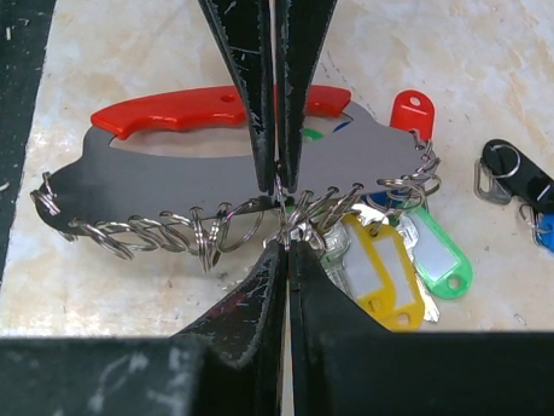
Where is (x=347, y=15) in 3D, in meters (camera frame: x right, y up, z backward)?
(0.039, 0.107, -0.256)

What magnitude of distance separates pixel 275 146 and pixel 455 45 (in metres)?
0.17

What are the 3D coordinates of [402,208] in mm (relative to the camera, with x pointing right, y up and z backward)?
(52, 0, -194)

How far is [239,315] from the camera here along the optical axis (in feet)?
0.30

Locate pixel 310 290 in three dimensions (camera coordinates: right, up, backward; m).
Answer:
(0.007, -0.017, -0.100)

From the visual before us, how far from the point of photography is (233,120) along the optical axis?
0.707 ft

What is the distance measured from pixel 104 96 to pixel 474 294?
0.19m

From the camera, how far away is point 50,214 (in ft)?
0.54

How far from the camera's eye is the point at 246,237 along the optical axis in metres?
0.18

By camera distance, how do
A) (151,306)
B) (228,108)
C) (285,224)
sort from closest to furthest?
(285,224) → (151,306) → (228,108)

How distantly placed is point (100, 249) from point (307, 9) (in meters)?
0.13

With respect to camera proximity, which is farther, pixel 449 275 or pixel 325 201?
pixel 449 275

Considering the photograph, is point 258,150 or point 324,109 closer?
point 258,150

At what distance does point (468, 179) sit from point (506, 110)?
51mm

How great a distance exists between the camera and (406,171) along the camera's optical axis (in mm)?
186

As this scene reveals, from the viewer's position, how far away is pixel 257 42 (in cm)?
12.4

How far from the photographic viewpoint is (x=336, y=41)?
249 mm

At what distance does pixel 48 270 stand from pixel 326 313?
14.8cm

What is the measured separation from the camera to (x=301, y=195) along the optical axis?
0.577ft

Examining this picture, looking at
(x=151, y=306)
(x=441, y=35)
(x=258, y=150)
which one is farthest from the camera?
(x=441, y=35)

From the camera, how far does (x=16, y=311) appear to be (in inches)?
7.41

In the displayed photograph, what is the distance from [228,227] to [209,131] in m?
0.07

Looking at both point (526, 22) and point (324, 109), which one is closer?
point (324, 109)
